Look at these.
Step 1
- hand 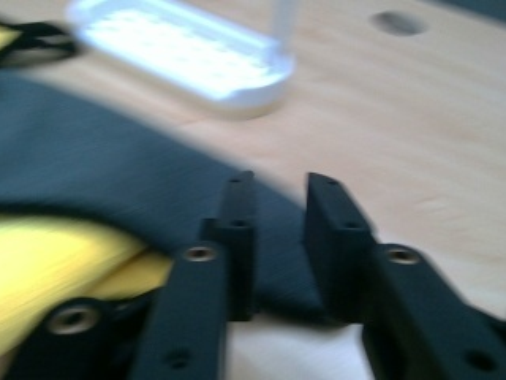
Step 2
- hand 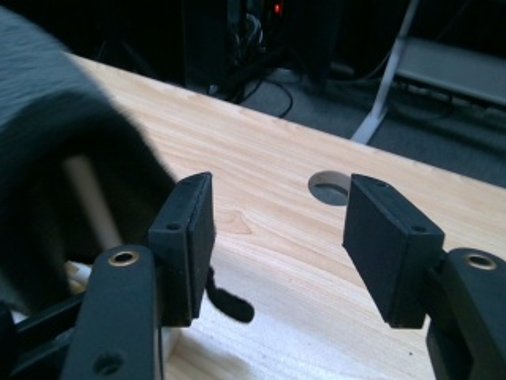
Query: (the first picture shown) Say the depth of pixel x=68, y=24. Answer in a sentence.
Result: The distance between the lens and pixel x=68, y=24 is 0.276 m.
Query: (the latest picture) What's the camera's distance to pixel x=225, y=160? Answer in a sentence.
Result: The camera sees pixel x=225, y=160 at a depth of 0.358 m.
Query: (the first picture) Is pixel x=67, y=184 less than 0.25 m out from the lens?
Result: Yes
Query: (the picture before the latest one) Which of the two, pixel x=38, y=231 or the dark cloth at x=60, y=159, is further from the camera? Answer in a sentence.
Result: Between pixel x=38, y=231 and the dark cloth at x=60, y=159, the object deeper in the scene is the dark cloth at x=60, y=159.
